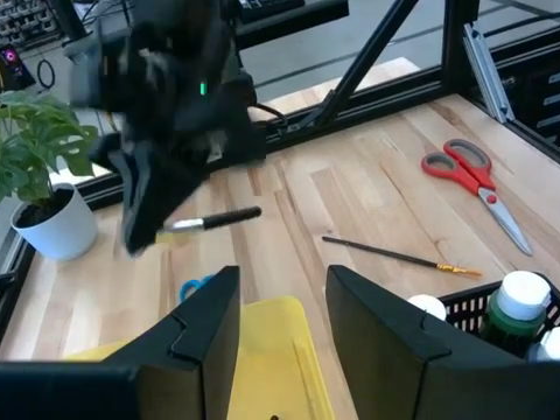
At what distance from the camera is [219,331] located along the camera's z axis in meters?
0.07

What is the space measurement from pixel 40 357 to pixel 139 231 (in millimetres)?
269

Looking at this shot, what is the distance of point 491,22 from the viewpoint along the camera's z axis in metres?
2.64

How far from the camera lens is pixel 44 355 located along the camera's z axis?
422mm

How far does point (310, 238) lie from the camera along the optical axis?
47.0 centimetres

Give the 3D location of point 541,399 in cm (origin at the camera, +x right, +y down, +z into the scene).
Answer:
(2.7, 2.0, 4.0)

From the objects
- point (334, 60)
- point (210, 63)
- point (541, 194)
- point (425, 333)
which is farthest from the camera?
point (334, 60)

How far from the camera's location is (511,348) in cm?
28.4

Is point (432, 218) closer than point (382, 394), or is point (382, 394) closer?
point (382, 394)

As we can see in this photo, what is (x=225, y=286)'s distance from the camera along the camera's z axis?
0.09m

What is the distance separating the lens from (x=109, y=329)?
0.43 meters

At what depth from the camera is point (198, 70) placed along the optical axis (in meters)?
0.30

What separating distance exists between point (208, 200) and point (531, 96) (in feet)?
1.84

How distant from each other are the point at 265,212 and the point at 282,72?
2.54 m

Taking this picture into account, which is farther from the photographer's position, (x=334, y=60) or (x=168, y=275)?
(x=334, y=60)

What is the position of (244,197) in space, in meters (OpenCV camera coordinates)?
(-0.054, -0.018, 0.556)

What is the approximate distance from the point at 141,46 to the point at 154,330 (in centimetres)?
25.5

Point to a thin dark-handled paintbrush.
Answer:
(219,218)
